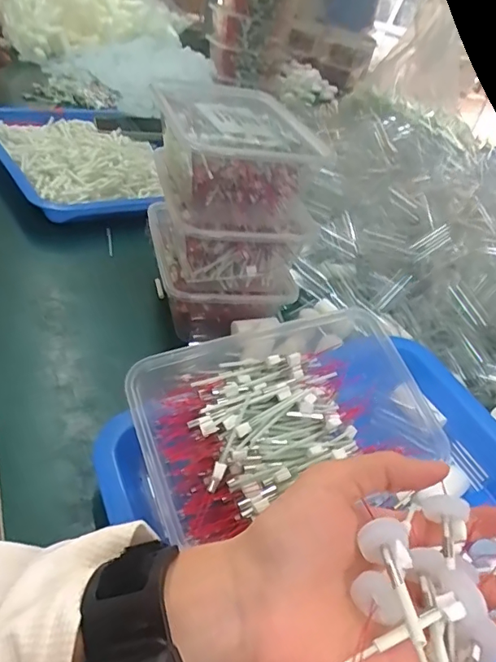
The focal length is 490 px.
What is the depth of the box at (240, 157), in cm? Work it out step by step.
Endpoints: (163, 154), (330, 154)
Actual size ≈ 14.5 cm
Apparent size = 330 − 163 = 167 px
Depth = focal length × actual size ÷ apparent size = 490 × 14.5 ÷ 167 = 42.5 cm
